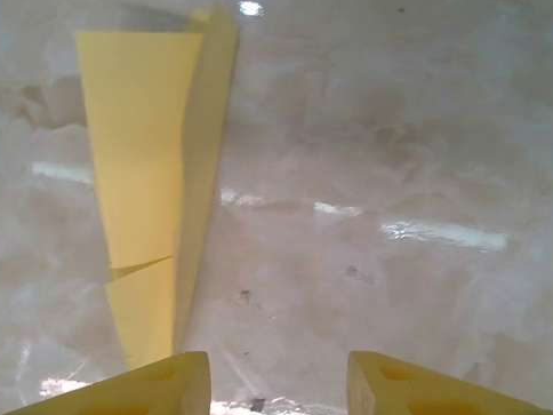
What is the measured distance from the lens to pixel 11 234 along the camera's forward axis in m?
0.217

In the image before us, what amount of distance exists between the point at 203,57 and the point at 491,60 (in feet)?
0.449

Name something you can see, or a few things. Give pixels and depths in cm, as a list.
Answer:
- paper plane (146, 175): 21.2 cm

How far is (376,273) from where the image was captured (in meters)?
0.216

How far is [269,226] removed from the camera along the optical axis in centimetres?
21.6

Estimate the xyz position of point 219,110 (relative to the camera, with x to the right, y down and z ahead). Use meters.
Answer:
(-0.027, -0.046, 0.213)

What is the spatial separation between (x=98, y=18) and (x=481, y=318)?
233 millimetres

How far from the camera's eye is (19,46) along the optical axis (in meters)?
0.212

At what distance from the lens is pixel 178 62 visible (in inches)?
8.25

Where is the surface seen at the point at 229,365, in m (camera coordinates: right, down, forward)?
(-0.023, 0.077, 0.219)

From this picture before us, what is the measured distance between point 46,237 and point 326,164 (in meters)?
0.140

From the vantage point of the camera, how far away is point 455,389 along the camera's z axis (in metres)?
0.072

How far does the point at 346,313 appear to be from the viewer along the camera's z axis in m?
0.217

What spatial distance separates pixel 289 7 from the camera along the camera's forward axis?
211 mm

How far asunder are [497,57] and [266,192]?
5.01 inches
